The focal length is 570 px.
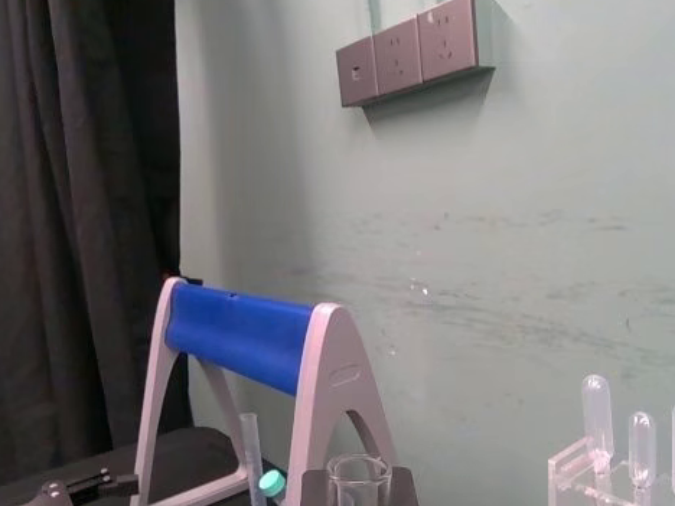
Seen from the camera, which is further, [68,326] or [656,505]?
[68,326]

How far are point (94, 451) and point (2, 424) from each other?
249 millimetres

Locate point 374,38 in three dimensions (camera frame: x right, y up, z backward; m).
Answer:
(0.051, 0.301, -0.816)

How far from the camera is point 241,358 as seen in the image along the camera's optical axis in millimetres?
492

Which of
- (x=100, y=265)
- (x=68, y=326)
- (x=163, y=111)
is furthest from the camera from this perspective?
(x=163, y=111)

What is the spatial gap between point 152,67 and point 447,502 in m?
1.014

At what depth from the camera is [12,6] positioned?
101.5cm

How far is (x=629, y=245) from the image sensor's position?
61.1cm

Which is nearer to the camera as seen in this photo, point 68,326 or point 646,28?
point 646,28

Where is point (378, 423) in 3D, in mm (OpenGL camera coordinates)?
(32, -134, -440)

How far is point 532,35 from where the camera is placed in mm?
673

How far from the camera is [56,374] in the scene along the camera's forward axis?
1.028 metres

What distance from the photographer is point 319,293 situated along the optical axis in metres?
1.069

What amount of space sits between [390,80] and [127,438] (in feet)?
2.401

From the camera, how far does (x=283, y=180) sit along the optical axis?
1.116m

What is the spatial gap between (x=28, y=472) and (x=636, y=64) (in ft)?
3.962

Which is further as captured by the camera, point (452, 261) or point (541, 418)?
point (452, 261)

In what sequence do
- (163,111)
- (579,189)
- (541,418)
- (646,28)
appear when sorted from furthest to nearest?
1. (163,111)
2. (541,418)
3. (579,189)
4. (646,28)

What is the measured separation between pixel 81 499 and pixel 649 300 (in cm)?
58.3

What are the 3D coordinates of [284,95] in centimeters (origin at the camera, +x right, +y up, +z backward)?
(-9.9, 29.2, -107.5)

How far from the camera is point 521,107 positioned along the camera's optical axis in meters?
0.695

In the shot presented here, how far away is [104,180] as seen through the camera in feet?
3.104

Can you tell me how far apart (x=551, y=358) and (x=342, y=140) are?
485mm
